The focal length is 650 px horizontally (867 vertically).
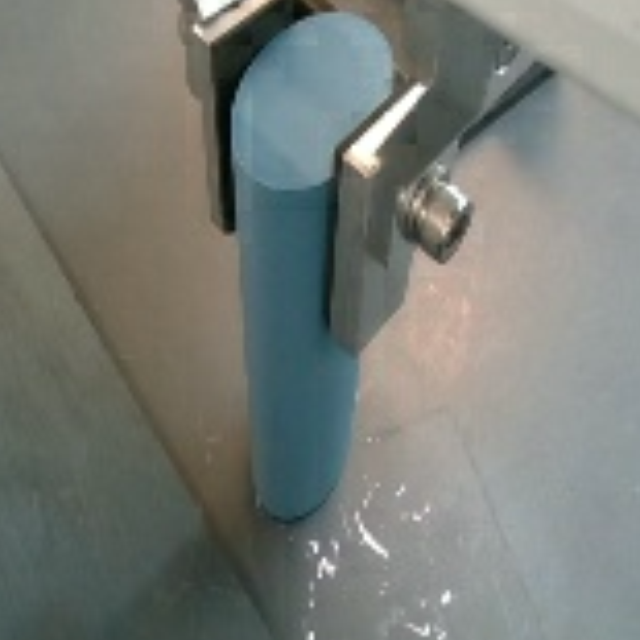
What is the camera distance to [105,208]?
245 millimetres

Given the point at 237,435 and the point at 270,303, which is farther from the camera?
the point at 237,435

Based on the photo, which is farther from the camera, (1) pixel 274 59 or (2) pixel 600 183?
(2) pixel 600 183

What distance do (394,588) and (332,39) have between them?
0.381 feet

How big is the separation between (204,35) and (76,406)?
0.09 meters

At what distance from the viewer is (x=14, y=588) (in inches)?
4.84

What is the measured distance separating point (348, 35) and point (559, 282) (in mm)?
139

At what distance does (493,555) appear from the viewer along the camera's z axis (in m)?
0.20

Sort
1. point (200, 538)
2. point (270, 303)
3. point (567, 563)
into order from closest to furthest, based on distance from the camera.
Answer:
point (270, 303)
point (200, 538)
point (567, 563)

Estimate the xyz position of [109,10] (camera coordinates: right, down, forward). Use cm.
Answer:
(-9.8, -10.8, 30.0)

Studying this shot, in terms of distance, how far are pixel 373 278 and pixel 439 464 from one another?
0.312 ft

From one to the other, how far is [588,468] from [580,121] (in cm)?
12.8

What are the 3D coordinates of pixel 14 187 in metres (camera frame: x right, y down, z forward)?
(-0.119, -0.039, 0.246)

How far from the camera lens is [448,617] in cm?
18.5

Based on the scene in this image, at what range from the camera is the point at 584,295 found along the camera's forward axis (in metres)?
0.24

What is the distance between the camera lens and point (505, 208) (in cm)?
26.2

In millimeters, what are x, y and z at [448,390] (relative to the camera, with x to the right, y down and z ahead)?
(43, 18, 221)

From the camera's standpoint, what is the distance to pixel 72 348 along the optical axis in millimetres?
189

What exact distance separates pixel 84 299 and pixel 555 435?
16.5cm

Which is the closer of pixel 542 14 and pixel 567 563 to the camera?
pixel 542 14

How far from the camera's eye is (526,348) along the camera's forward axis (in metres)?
0.23

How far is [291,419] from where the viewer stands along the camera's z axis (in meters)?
0.16

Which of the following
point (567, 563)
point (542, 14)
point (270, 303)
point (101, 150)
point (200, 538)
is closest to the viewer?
point (542, 14)
